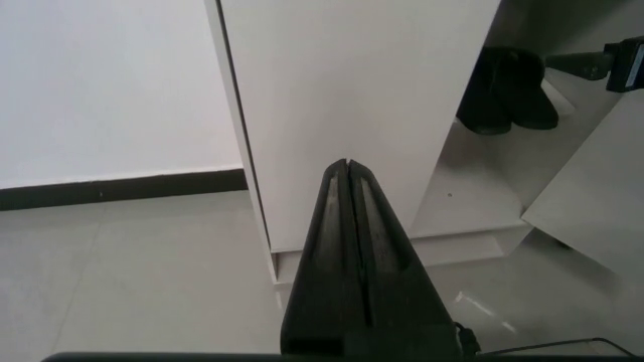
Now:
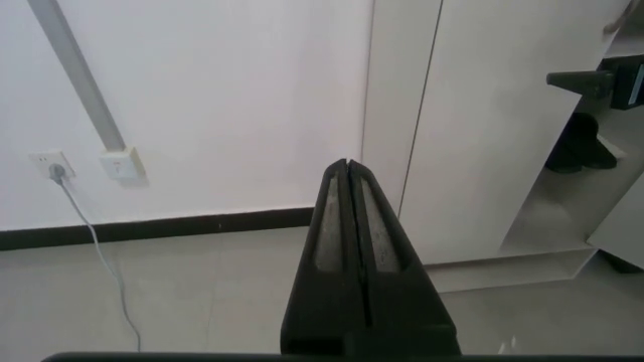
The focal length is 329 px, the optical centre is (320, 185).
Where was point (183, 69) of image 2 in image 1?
out of view
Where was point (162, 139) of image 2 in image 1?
out of view
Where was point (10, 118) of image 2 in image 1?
out of view
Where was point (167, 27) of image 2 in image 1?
out of view
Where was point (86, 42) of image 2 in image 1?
out of view
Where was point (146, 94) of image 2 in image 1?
out of view
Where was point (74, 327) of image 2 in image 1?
out of view
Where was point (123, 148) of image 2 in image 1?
out of view
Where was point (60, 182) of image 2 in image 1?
out of view
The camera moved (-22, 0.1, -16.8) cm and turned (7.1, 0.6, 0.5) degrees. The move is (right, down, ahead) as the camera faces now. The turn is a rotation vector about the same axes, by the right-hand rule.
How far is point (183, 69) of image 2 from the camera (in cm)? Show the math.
In image 1: out of view, so can't triangulate
Depth ≈ 59.2 cm
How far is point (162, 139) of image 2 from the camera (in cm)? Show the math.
In image 1: out of view, so can't triangulate
Depth ≈ 66.8 cm
